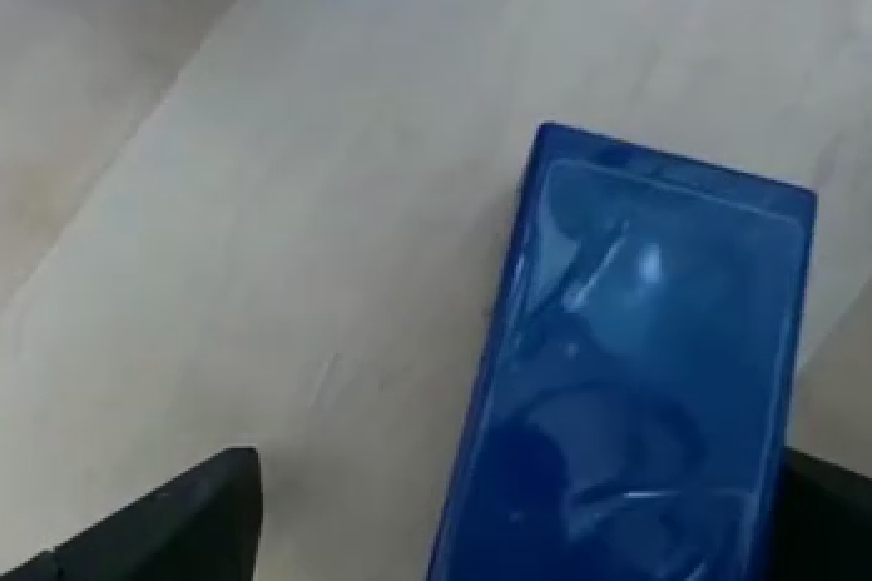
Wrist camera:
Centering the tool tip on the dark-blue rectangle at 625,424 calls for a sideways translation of 0.5 inches to the right.
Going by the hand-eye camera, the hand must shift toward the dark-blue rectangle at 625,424 up.
